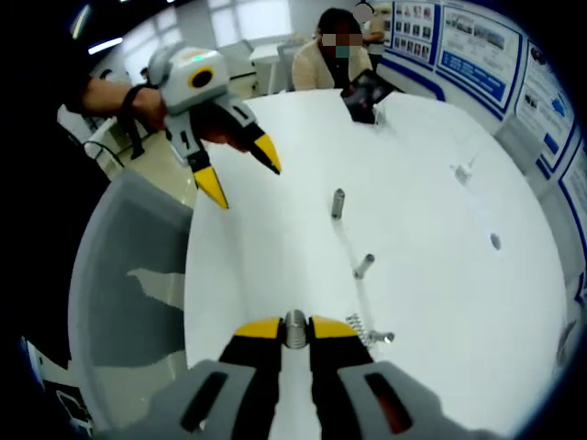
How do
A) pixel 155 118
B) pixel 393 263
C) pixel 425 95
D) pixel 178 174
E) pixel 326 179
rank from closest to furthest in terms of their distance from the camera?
pixel 155 118, pixel 393 263, pixel 326 179, pixel 178 174, pixel 425 95

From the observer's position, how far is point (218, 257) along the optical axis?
0.27 metres

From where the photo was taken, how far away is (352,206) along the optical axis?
0.984 feet

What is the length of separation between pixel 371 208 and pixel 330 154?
0.487ft

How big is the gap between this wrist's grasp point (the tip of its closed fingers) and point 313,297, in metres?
0.11

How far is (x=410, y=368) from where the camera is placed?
0.17 m

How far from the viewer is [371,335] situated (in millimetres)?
197

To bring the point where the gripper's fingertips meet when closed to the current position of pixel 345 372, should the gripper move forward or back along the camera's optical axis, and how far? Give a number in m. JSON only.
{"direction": "back", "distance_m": 0.074}

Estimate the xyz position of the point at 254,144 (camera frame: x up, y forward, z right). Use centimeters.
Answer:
(9.1, 19.4, -4.6)

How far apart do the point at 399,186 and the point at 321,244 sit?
0.626ft

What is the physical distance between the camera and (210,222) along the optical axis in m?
0.30

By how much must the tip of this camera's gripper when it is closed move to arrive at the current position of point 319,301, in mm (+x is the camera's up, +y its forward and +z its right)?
(-32, 106, 26)

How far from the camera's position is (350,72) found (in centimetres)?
65.2

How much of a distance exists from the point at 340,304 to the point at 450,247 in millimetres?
213

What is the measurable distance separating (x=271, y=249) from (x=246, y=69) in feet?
14.82

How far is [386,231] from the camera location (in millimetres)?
273

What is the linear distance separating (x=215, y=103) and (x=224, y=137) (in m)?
0.05

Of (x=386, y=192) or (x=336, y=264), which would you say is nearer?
(x=336, y=264)

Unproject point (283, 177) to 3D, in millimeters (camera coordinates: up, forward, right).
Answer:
(91, 344, -23)

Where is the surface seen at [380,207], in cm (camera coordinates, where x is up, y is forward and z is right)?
(3.2, 29.6, 13.8)

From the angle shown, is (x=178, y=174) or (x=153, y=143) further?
(x=153, y=143)

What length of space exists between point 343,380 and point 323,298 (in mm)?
190

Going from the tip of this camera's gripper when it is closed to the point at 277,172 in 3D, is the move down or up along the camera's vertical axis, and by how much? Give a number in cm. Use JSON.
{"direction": "up", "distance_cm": 12.3}

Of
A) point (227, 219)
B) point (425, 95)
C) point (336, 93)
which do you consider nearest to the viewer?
point (227, 219)

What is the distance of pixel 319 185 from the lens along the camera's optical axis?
0.33 meters

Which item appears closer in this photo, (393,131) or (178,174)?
(393,131)

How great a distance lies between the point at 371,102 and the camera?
383 mm
